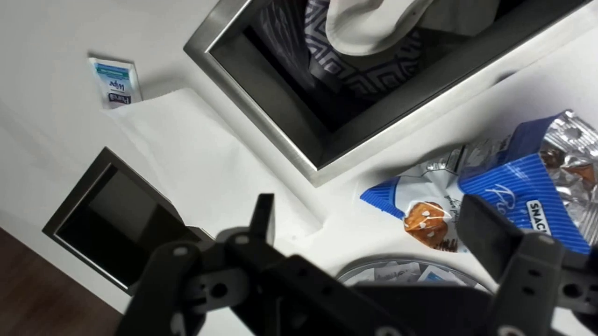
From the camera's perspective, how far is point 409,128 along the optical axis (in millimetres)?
306

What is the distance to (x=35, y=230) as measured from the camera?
592mm

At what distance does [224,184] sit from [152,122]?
10.0 cm

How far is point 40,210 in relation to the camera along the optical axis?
0.548 meters

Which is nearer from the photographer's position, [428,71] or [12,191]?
[428,71]

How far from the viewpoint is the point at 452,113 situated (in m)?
0.291

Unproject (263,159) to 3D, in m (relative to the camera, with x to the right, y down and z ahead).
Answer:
(-0.040, -0.010, 0.366)

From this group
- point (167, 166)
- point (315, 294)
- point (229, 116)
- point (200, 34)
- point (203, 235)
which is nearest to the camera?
point (315, 294)

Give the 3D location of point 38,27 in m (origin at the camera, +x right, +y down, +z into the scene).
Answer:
(-0.262, -0.141, 0.342)

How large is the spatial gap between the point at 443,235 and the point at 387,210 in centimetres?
5.1

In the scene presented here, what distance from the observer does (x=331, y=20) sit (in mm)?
408

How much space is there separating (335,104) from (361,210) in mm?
203

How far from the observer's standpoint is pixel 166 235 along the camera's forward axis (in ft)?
1.651

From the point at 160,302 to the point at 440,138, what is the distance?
278 millimetres

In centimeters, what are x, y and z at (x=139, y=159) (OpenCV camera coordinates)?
(-19.5, -1.2, 41.4)

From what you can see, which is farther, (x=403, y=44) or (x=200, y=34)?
(x=403, y=44)

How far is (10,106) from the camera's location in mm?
421

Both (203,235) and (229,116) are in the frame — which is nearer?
(229,116)

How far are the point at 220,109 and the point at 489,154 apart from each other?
9.62 inches

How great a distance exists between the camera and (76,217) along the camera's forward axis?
1.765 ft

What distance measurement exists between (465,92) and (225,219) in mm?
303

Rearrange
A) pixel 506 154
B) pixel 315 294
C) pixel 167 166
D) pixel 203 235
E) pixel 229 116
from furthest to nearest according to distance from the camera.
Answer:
pixel 203 235 → pixel 167 166 → pixel 229 116 → pixel 506 154 → pixel 315 294

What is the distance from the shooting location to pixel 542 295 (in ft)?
0.272
